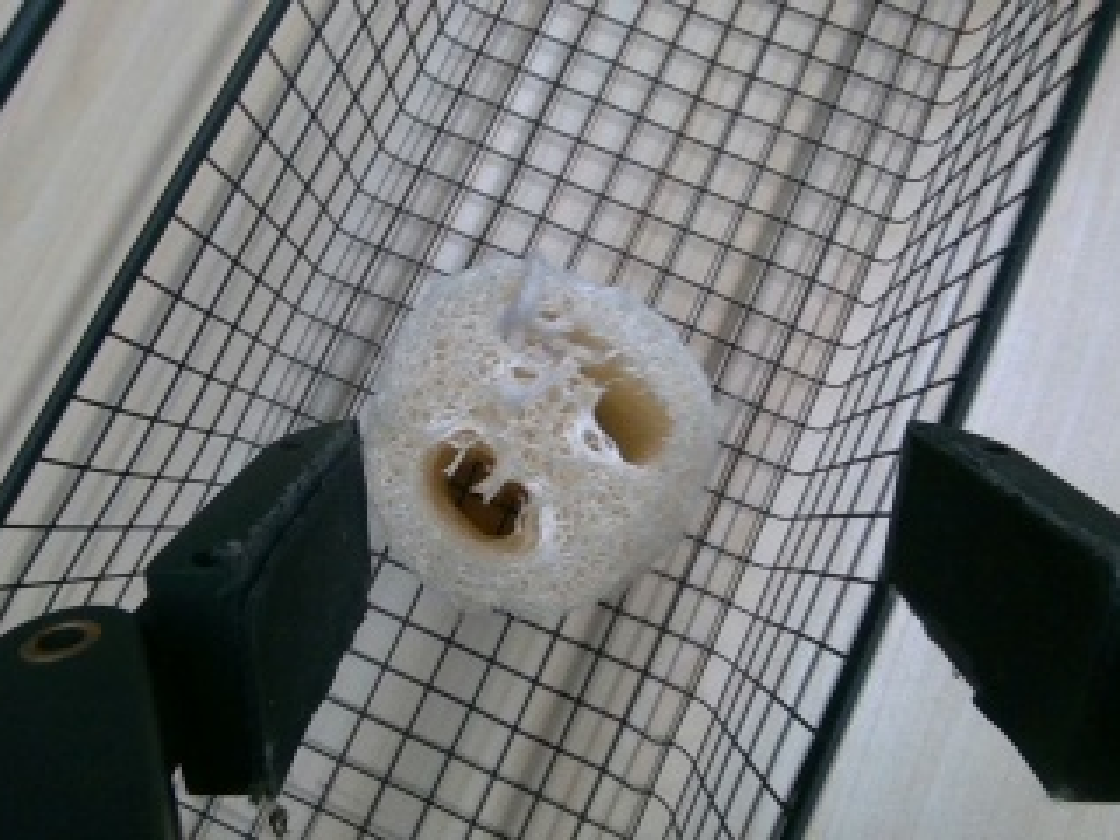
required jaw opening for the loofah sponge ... 5.8cm
